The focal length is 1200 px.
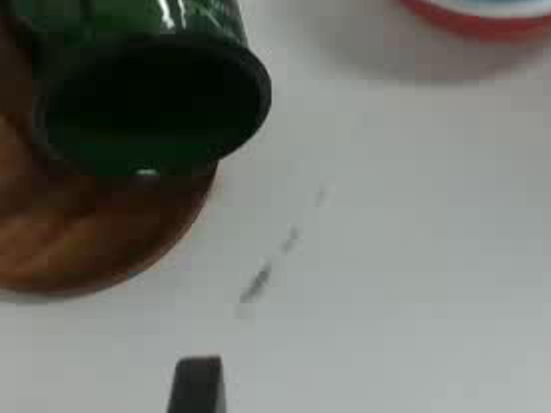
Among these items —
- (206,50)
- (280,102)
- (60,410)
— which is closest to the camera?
(206,50)

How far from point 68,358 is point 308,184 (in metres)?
0.13

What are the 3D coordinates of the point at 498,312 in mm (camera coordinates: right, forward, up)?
(95, 512, -45)

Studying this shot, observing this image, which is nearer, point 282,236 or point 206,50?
point 206,50

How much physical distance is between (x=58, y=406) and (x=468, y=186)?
201 mm

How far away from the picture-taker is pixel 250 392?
504mm

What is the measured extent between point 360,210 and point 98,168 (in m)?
0.12

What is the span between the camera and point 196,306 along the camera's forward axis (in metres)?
0.52

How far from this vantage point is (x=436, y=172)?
1.766 ft

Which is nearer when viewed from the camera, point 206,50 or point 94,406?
point 206,50

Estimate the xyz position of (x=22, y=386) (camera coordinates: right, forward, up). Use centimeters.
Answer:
(-10.7, 51.0, -7.6)

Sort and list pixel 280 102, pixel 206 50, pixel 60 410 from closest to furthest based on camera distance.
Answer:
pixel 206 50 < pixel 60 410 < pixel 280 102

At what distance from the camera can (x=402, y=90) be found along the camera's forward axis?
1.822ft

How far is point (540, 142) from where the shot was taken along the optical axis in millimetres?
542

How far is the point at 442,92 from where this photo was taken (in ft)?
1.82

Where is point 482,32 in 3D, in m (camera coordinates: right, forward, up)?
(0.089, 0.522, 0.075)

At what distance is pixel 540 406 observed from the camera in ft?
1.63

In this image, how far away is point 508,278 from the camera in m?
0.52

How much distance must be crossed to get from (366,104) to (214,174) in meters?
0.08

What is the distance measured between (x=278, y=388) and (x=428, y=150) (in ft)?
0.42

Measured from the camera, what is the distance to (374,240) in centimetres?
52.7

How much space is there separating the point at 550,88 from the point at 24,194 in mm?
241

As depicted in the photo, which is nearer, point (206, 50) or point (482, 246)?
point (206, 50)
